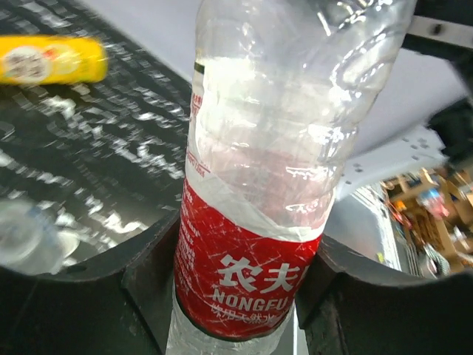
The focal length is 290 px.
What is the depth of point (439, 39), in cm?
15.1
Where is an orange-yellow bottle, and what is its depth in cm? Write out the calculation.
Pixel: (32, 59)
Opposite edges: (53, 36), (53, 83)
Span in the image = 83 - 36 = 47 px
Real span ≈ 6.5 cm
Distance from the camera = focal length * real span / span in the image = 290 * 6.5 / 47 = 40.1 cm
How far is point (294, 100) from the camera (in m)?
0.069
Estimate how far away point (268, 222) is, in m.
0.079
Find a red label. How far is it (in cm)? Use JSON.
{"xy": [239, 277], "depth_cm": 8.7}
